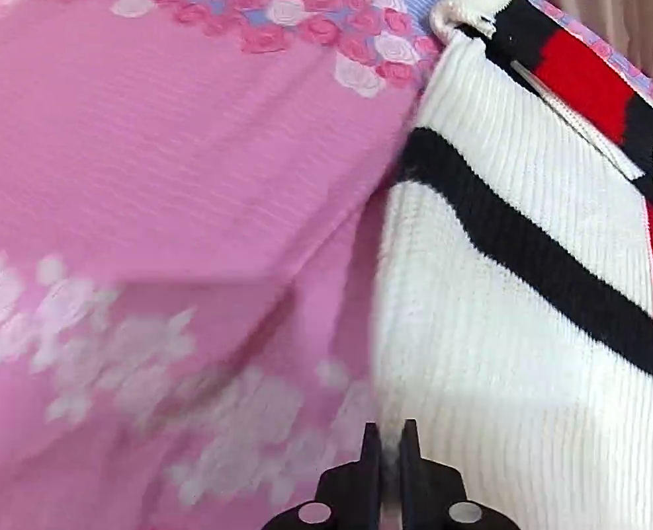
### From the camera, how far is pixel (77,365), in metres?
0.135

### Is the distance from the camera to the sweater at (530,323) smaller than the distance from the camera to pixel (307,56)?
yes

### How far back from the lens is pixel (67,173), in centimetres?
16.8

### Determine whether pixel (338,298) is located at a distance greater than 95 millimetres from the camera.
yes

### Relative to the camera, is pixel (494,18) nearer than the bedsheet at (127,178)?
no

